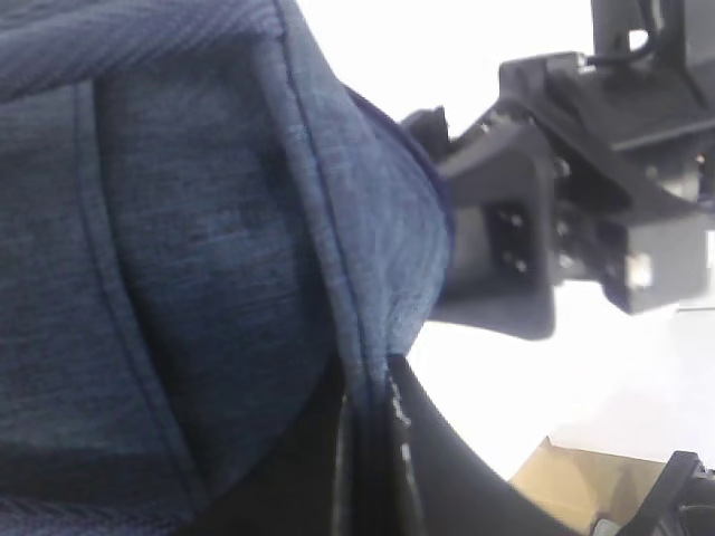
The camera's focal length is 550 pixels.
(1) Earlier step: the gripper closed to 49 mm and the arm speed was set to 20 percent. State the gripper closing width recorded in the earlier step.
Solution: 49 mm
(2) Can you tell if the point at <168, 257> is more than 6.6 centimeters away from the camera? Write 1 for yes and 0 for no.
Solution: 1
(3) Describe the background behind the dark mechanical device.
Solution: It is a bright, plain white surface.
(4) Tell me how far it is between the point at <168, 257> and the surface at <314, 468>. Use centimetres.
Solution: approximately 5.4 centimeters
(5) Give me the direct distance from the surface at <206, 174> to the surface at <78, 441>. Use centimetres.
Solution: approximately 6.1 centimeters
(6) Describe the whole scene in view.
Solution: A large piece of dark blue fabric with stitched seams fills the left side and hangs close to the camera. To its right is a dark grey mechanical device with several blocky parts, in front of a bright white background. A tan surface and a black object show at the lower right.
(7) Is the surface at <340, 394> or is the surface at <314, 468> the farther one from the camera?
Solution: the surface at <340, 394>
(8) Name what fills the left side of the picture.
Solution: Dark blue fabric with seams
